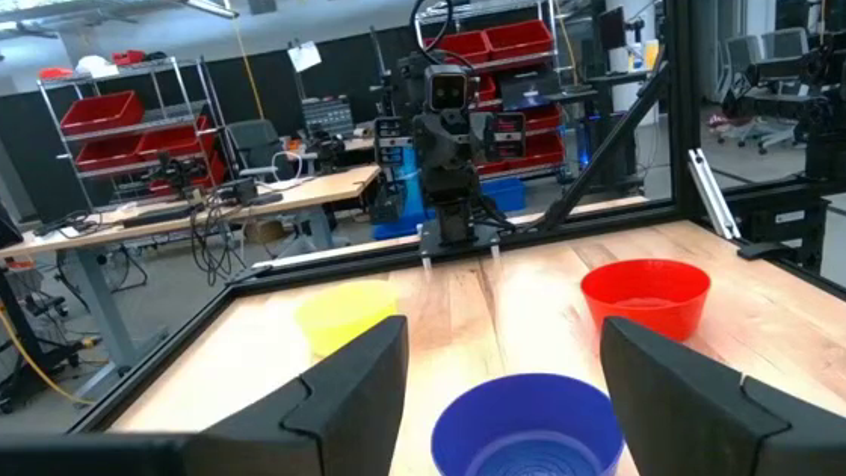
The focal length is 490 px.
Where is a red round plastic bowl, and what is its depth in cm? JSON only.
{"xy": [645, 290], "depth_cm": 51.7}
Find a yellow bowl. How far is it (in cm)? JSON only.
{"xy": [349, 307], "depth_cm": 59.0}
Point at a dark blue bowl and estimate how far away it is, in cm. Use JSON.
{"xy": [527, 438], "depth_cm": 35.2}
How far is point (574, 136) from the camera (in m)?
4.546
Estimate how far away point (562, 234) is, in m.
0.773
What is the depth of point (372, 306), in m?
0.583
